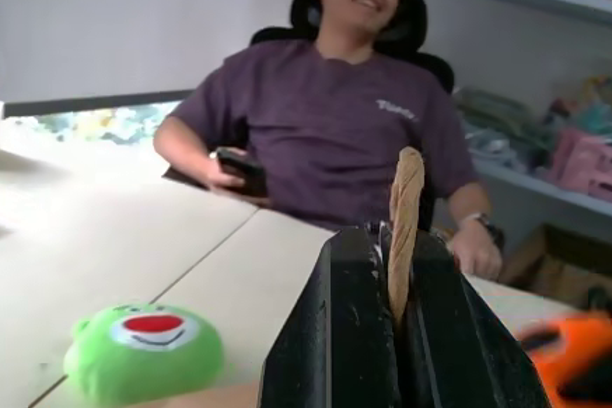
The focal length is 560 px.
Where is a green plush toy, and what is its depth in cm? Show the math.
Location: (133, 354)
Edges: (64, 367), (218, 336)
Apparent size = √((218 - 64)² + (367 - 336)²) = 157 px
Physical size ≈ 9.1 cm
Distance = focal length · physical size / apparent size = 560 · 9.1 / 157 = 32.5 cm
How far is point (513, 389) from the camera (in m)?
0.063
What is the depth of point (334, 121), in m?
1.069
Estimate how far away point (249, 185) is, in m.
0.930
